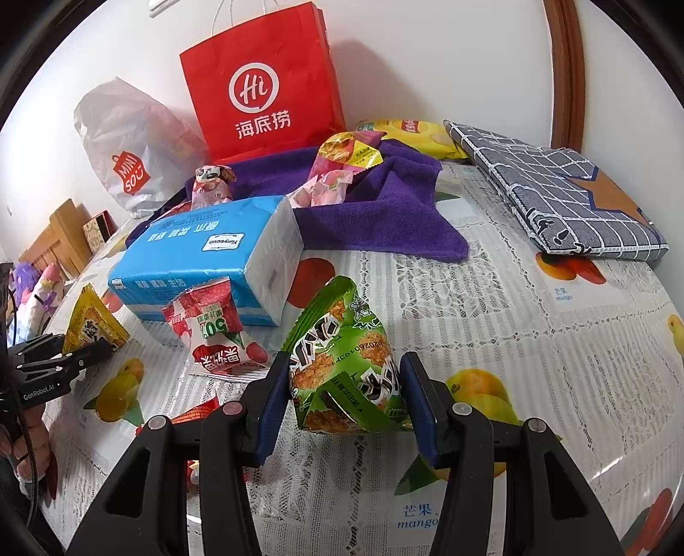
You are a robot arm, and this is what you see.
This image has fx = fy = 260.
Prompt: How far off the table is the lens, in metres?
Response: About 0.129 meters

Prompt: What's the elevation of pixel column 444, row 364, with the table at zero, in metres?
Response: About 0.000 meters

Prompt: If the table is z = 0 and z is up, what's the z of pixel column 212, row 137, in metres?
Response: About 0.095 meters

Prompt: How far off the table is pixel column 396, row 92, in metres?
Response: About 0.104 meters

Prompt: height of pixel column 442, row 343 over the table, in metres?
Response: About 0.000 meters

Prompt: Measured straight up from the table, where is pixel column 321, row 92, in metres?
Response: About 0.121 meters

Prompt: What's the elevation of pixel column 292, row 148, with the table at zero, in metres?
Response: About 0.042 meters

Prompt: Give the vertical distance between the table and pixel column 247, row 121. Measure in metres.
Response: About 0.102 meters

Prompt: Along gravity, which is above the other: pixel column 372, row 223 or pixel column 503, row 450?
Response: Pixel column 503, row 450

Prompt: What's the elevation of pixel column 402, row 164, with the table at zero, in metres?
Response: About 0.043 meters

